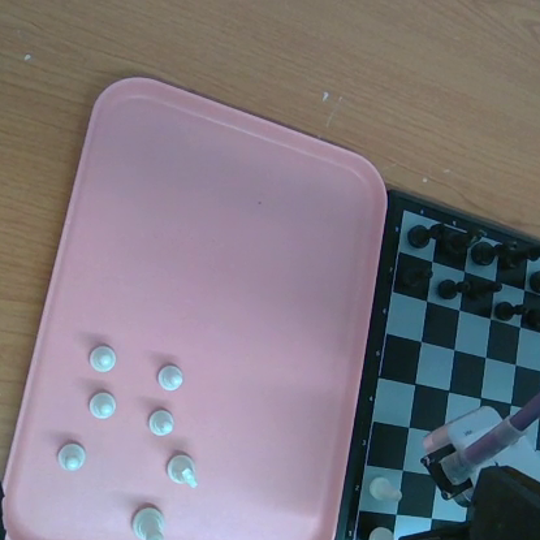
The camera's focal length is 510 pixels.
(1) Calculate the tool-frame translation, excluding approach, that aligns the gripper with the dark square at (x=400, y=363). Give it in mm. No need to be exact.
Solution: right 120, down 120
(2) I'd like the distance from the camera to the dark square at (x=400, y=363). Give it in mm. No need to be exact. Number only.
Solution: 376
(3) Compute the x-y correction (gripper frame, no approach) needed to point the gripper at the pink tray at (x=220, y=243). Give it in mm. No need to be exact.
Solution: left 12, down 31
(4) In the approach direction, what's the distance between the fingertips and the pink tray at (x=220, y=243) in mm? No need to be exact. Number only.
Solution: 265
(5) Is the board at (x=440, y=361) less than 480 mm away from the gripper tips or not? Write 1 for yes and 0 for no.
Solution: 1
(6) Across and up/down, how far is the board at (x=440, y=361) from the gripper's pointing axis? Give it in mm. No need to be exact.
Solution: right 155, down 123
